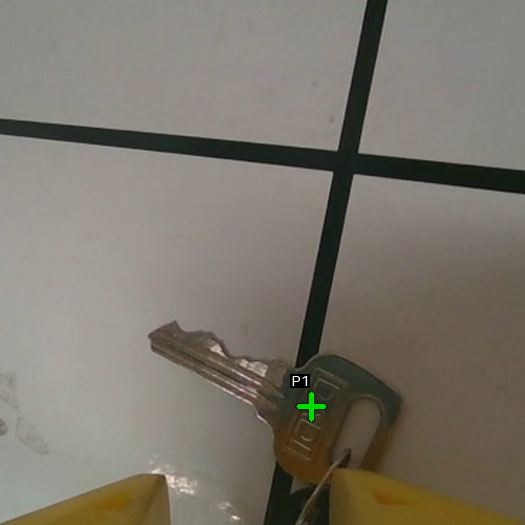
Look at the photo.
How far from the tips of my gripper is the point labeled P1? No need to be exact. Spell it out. two centimetres
